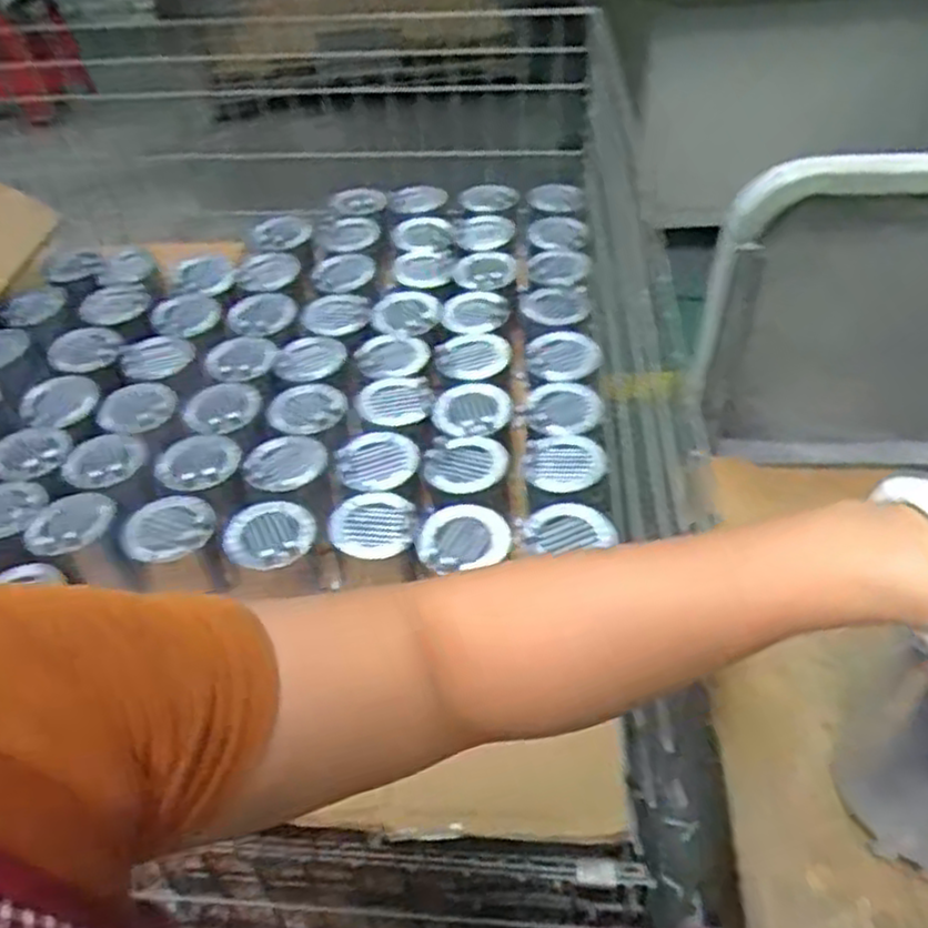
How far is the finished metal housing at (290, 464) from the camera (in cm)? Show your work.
Endpoints: (242, 464), (328, 463)
Real span ≈ 9.5 cm
Span in the image = sqrt((328 - 242)^2 + (464 - 463)^2) = 86 px
Focal length ≈ 820 px
Distance from the camera = focal length * real span / span in the image = 820 * 9.5 / 86 = 90.6 cm
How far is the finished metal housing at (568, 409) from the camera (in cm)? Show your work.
Endpoints: (523, 411), (604, 410)
Real span ≈ 9.3 cm
Span in the image = sqrt((604 - 523)^2 + (411 - 410)^2) = 81 px
Distance from the camera = focal length * real span / span in the image = 820 * 9.3 / 81 = 94.1 cm
